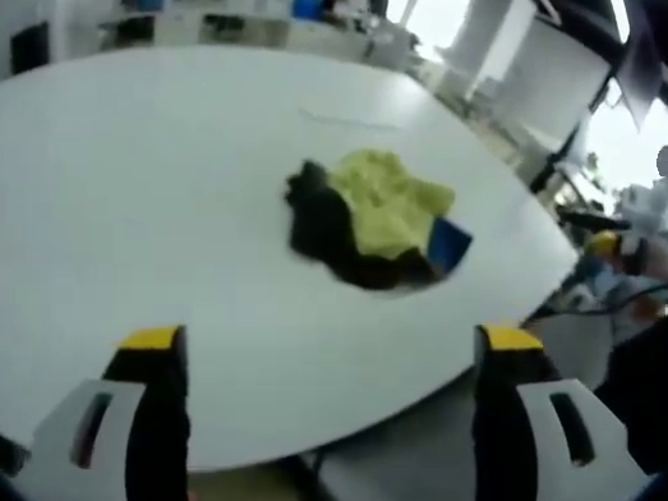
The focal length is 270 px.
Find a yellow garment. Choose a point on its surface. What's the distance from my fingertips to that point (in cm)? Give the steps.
Where the fingertips would meet: pixel (323, 319), depth ≈ 12.4 cm
Yellow garment: pixel (396, 206), depth ≈ 41.1 cm
Forward = object depth − fingertip depth = 41.1 − 12.4 = 28.7 cm
Right of the fingertips ≈ 10.7 cm
Down from the fingertips ≈ -6.3 cm
Distance = √(forward² + right² + down²) = √(28.7² + 10.7² + (-6.3)²) = 31.3 cm
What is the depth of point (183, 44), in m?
1.702
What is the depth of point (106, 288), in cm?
22.2
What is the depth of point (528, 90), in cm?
347.3
